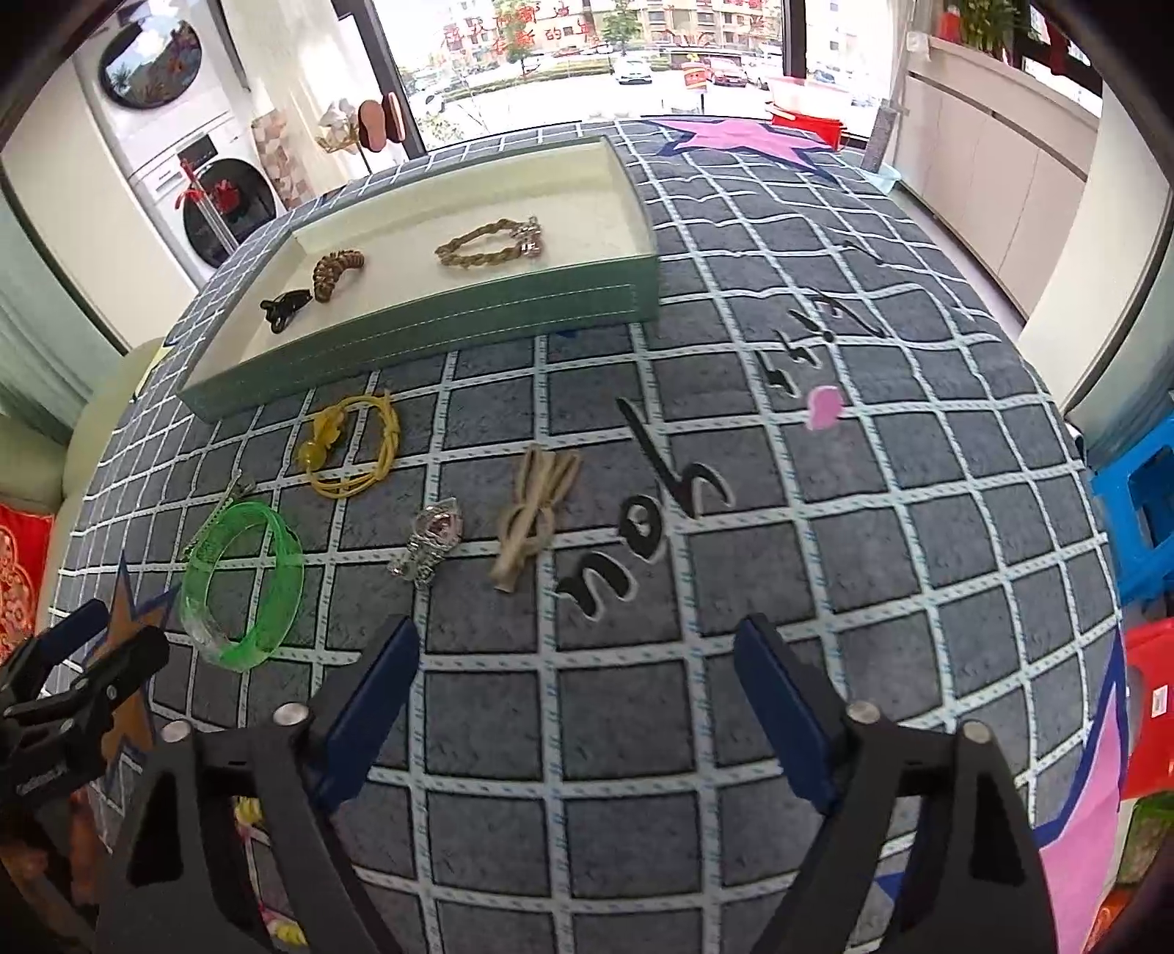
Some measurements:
What is the depth value of the pink star?
Answer: Approximately 31.9cm
Which one's further back, the silver watch or the green tray?
Answer: The green tray
Measure the straight-line distance from the green tray seen at (453, 323) to the silver watch seen at (434, 544).
Answer: Approximately 10.1cm
Guess the length of the silver watch.
Answer: Approximately 3.3cm
